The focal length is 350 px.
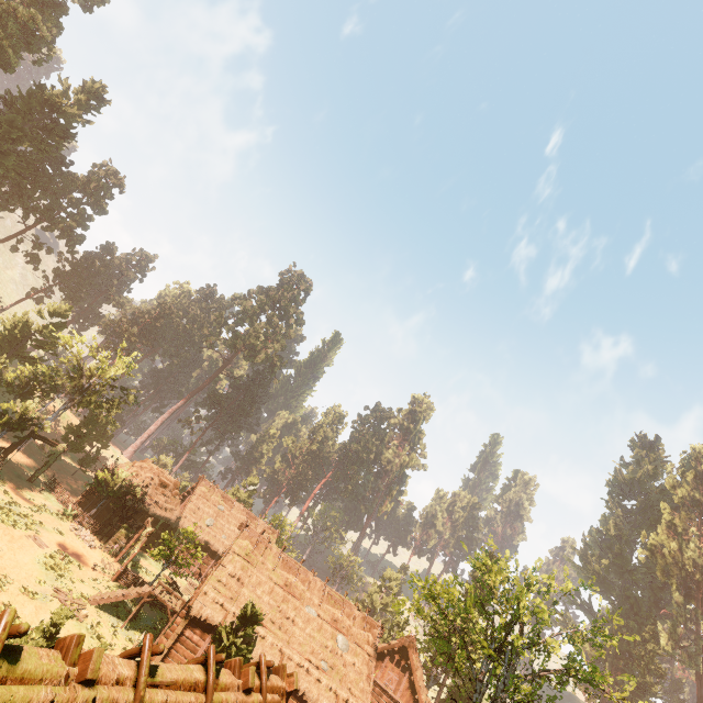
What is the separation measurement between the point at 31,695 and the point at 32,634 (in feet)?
60.3

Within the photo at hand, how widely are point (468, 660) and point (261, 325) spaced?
64.7 m

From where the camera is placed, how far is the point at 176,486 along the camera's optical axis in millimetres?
37156

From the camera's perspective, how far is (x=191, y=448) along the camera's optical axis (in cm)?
6869

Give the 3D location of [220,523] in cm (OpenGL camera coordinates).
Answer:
(-1507, -1973, -4034)

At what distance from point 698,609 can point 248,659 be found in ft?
261

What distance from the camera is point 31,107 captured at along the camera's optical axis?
4203 centimetres

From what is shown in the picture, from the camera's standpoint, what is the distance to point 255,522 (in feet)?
145

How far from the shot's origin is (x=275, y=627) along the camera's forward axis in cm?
2167

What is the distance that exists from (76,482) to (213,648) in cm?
4518

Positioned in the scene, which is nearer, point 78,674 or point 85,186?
point 78,674

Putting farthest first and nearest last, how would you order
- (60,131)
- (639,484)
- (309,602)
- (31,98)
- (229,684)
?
(639,484), (60,131), (31,98), (309,602), (229,684)

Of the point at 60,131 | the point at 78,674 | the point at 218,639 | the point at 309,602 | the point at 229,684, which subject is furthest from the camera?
the point at 60,131

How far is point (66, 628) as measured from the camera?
17.7 metres

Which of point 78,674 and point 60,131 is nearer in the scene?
point 78,674

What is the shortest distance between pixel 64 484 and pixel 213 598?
27.7 metres

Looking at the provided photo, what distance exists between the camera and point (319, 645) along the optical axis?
22.3m

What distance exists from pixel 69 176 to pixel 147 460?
45.4 meters

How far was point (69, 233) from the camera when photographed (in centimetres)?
5303

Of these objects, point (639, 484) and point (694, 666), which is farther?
point (639, 484)

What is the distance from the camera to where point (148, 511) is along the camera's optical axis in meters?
34.0

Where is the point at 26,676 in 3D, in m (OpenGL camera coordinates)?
(-3.84, -3.84, -4.16)

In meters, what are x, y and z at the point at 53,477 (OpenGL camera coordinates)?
(-28.50, -12.02, -33.59)
